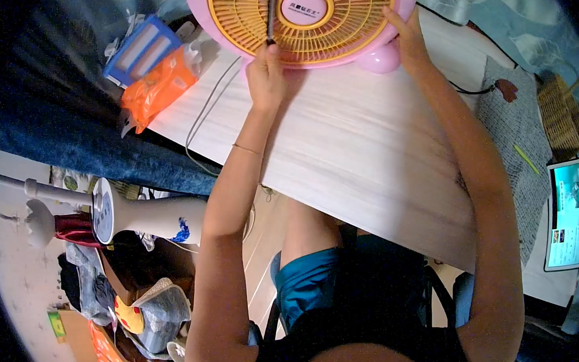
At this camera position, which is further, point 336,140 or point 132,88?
point 132,88

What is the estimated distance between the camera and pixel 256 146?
31.0 cm

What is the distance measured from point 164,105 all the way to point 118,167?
30.3cm

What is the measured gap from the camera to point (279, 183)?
0.332 metres

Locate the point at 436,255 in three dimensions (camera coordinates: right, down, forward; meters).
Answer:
(0.225, 0.115, 0.244)

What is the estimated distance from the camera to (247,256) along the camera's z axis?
3.956 feet

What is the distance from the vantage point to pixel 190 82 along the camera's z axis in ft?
1.424

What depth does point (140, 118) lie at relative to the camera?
43.0cm

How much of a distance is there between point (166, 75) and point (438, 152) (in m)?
0.592

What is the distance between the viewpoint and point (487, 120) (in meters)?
0.231

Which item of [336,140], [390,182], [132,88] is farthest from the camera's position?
[132,88]

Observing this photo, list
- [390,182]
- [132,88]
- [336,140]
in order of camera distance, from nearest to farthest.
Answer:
1. [390,182]
2. [336,140]
3. [132,88]

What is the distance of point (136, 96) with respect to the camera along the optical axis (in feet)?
1.372

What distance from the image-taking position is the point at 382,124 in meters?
0.302

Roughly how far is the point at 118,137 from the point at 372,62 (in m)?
0.730

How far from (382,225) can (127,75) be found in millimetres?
759

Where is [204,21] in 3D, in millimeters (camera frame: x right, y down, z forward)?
(-137, -251, 231)

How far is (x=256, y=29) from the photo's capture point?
25.0 centimetres

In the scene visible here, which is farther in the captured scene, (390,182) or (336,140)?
(336,140)

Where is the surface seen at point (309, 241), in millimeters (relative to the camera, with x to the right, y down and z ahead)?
(53, 162, 539)

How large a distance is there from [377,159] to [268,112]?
0.181 metres

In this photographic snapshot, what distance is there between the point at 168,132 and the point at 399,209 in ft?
1.868
